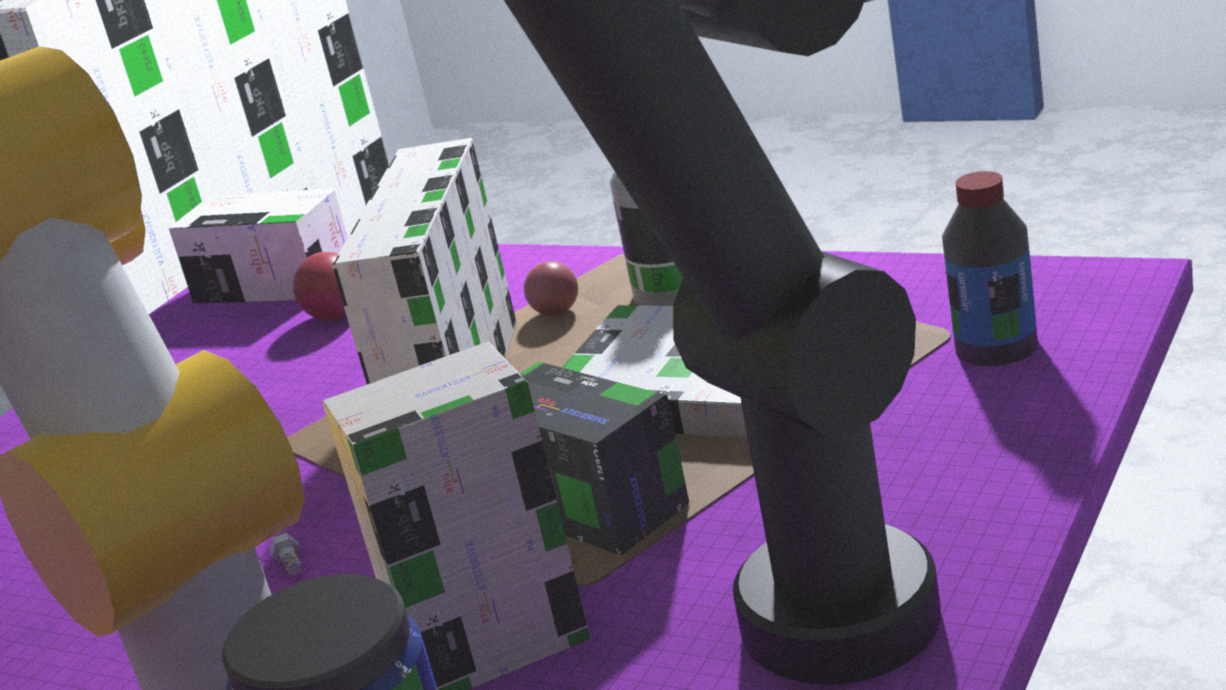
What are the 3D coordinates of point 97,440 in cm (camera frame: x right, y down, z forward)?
(-23.9, 4.4, 78.9)

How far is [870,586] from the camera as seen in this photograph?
868 millimetres

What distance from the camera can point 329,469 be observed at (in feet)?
3.863

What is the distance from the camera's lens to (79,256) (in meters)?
0.796

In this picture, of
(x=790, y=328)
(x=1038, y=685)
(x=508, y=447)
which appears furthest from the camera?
(x=1038, y=685)

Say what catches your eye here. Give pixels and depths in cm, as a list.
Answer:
- bolt [286, 552]: 106.5 cm

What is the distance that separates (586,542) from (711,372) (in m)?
0.227

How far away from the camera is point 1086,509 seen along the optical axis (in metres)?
0.971

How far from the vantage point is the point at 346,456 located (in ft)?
2.890

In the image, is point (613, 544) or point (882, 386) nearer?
point (882, 386)

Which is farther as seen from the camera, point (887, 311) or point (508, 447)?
point (508, 447)

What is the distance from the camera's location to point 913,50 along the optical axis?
360.8 centimetres

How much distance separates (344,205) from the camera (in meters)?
2.751

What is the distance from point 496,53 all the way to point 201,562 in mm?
3449

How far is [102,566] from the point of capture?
76.7 centimetres

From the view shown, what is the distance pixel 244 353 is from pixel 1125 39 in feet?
8.376

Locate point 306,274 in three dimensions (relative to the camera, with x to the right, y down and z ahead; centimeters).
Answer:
(-24.9, -5.7, 138.4)

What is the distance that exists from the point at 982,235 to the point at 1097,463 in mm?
174
